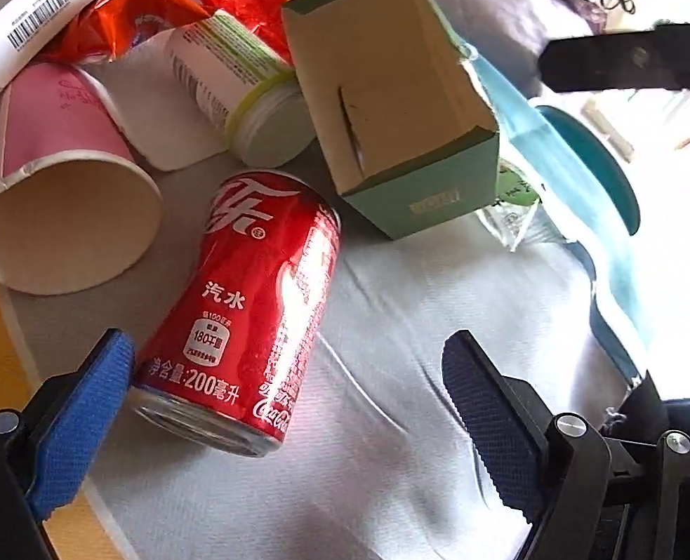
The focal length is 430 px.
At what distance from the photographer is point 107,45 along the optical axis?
0.139 metres

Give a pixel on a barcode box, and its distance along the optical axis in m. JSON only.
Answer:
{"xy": [3, 25], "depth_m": 0.112}

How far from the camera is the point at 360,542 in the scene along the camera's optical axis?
0.151 metres

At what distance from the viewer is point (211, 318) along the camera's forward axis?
119 mm

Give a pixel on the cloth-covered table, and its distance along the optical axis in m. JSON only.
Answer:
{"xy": [368, 538], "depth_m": 0.153}

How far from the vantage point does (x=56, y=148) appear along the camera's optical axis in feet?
0.347

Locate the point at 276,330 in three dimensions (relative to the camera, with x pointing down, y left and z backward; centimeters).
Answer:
(1.5, 2.0, -12.6)

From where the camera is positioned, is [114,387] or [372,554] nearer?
[114,387]

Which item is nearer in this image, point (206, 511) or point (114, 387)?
point (114, 387)

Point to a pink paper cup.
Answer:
[52,181]

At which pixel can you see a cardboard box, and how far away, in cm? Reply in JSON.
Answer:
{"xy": [388, 95], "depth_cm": 14.2}

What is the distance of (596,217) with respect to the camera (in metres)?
0.331

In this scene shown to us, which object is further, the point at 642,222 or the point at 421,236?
the point at 642,222

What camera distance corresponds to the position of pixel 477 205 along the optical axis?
208 mm

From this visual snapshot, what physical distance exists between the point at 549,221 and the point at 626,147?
6.000 feet

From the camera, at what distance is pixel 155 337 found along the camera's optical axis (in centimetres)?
11.9

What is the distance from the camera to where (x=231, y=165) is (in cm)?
21.4

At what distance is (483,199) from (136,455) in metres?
0.189

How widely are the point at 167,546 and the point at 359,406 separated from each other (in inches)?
3.86

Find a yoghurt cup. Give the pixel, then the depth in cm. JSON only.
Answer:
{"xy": [234, 82], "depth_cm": 18.3}

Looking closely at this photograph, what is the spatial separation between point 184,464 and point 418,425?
3.93 inches

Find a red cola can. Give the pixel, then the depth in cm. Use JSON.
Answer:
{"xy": [248, 320], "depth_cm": 12.2}

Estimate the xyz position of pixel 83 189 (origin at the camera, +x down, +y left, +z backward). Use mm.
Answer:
(-35, 107, -151)
